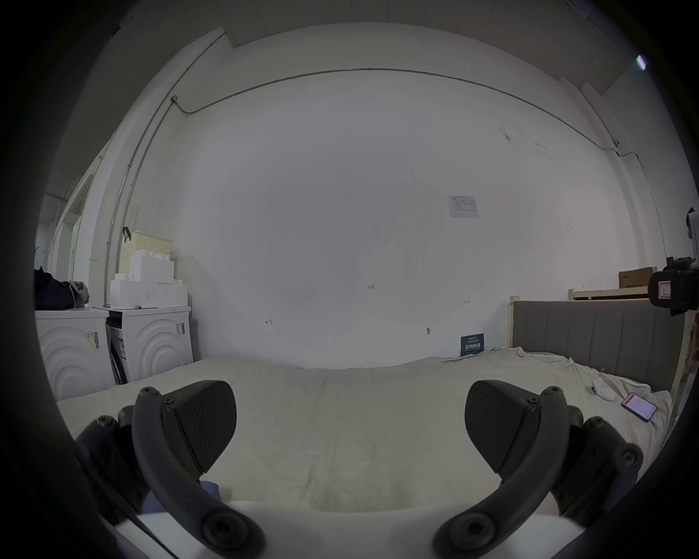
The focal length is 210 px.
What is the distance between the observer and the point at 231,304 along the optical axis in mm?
1253

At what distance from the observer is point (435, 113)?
1.288 m

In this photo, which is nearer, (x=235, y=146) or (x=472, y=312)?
(x=472, y=312)

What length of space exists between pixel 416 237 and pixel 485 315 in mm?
687

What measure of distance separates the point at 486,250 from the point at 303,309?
4.126ft

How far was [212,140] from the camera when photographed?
1395 millimetres

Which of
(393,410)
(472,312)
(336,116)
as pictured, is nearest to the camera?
(393,410)

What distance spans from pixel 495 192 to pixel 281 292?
168.1 centimetres

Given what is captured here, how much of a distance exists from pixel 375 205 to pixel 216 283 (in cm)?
122.2

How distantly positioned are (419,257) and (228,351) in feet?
4.682

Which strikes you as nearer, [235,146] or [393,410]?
[393,410]

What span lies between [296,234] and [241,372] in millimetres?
880

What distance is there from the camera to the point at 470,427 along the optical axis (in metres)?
0.067

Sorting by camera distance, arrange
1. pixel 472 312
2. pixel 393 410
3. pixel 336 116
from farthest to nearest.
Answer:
pixel 336 116 > pixel 472 312 > pixel 393 410

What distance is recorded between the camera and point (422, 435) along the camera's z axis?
44.7 cm

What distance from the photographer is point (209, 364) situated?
0.974 meters

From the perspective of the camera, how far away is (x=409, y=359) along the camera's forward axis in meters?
1.160

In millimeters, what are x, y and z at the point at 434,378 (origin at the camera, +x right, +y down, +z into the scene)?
(387, 452, 834)

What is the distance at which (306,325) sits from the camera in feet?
3.977

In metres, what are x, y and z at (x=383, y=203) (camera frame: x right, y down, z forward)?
(0.213, -0.487, 1.245)

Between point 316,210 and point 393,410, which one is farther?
point 316,210

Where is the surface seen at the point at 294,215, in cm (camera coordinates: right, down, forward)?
(-36.5, -42.3, 127.2)

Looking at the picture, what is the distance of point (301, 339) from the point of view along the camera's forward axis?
1206 mm
